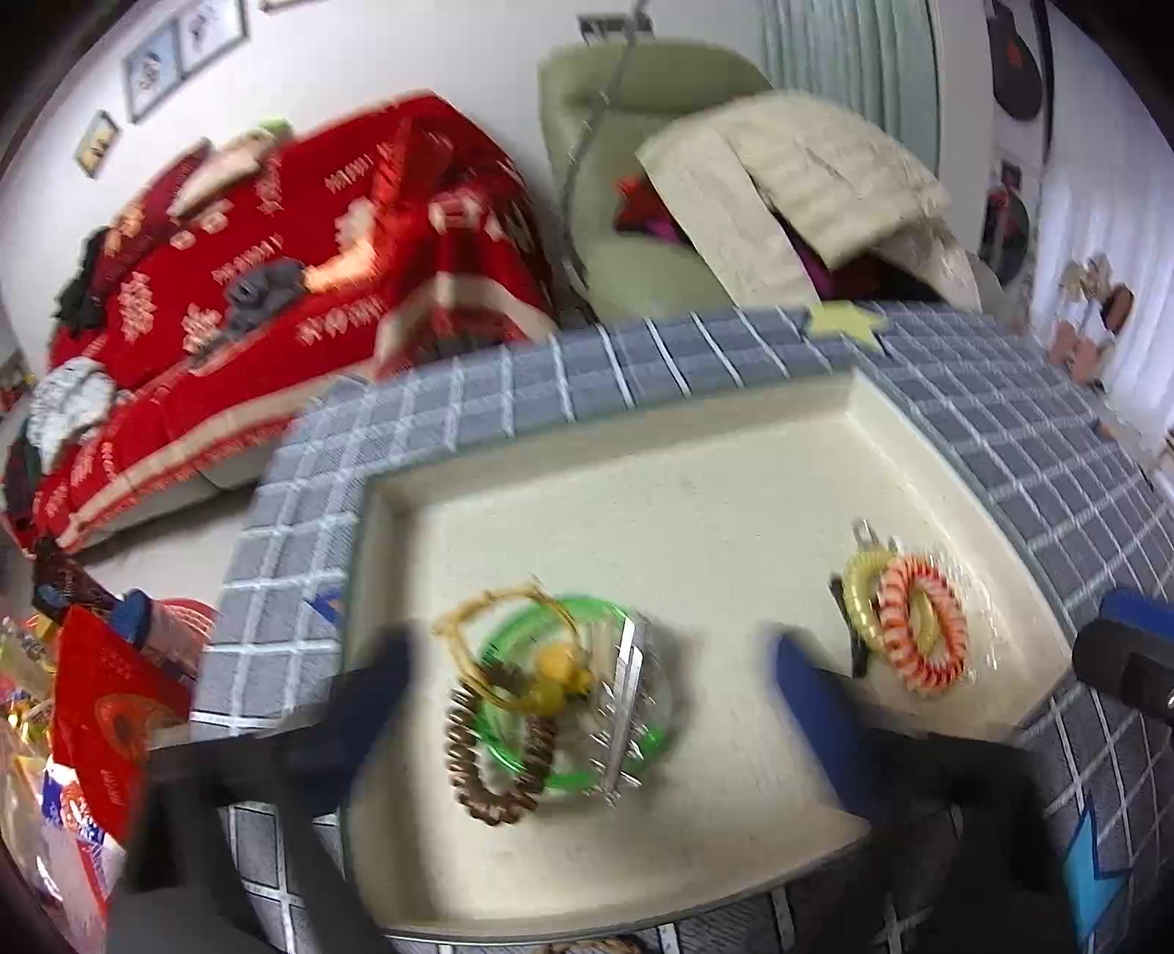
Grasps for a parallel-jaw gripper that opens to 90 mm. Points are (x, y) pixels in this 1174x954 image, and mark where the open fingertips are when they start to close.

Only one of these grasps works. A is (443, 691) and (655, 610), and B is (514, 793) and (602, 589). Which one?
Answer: A

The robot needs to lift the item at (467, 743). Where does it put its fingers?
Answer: [[449, 702], [679, 661]]

